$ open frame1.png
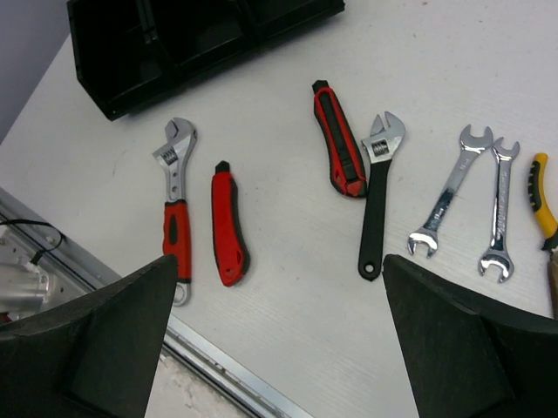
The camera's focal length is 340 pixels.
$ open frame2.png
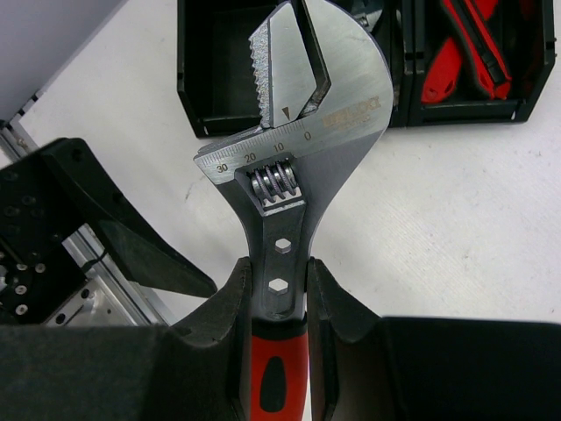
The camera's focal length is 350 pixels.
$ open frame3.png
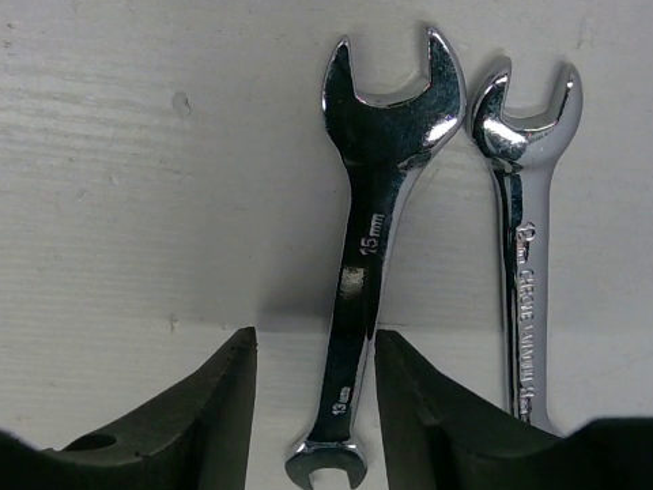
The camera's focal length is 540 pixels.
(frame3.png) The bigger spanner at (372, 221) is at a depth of 13 cm.
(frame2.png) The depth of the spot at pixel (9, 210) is 17 cm.
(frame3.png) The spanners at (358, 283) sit 14 cm from the camera.
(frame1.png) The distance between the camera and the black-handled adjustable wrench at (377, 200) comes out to 37 cm.
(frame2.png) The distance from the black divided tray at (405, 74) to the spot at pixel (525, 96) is 12 cm.
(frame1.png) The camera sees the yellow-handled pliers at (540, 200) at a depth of 32 cm.
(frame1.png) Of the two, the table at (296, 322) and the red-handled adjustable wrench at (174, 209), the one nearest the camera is the table.
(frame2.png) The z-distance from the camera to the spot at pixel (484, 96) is 35 cm.
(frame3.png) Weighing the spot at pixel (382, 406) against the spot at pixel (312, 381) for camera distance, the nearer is the spot at pixel (382, 406).
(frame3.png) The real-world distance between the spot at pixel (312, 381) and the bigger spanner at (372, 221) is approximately 6 cm.
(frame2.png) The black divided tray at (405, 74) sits 32 cm from the camera.
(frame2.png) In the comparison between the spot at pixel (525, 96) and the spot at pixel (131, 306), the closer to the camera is the spot at pixel (525, 96).
